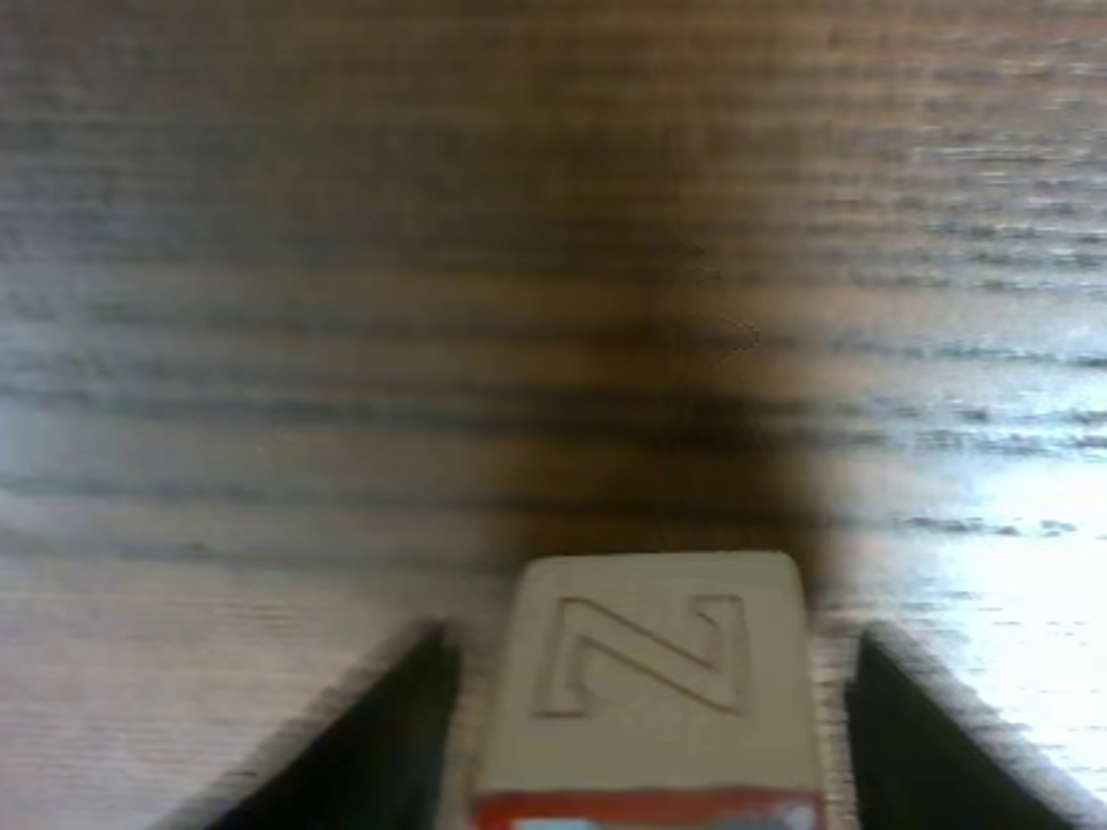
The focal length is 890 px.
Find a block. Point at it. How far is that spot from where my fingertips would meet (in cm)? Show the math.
Where the fingertips would meet: pixel (642, 666), depth ≈ 9.5 cm
Block: pixel (648, 740), depth ≈ 7.6 cm
Forward = object depth − fingertip depth = 7.6 − 9.5 = -1.9 cm
Right of the fingertips ≈ 0.1 cm
Down from the fingertips ≈ 0.0 cm
Straight-line distance = √(forward² + right² + down²) = √((-1.9)² + 0.1² + 0.0²) = 1.9 cm
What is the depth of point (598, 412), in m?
0.09
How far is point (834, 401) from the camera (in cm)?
9.0
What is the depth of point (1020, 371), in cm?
8.8
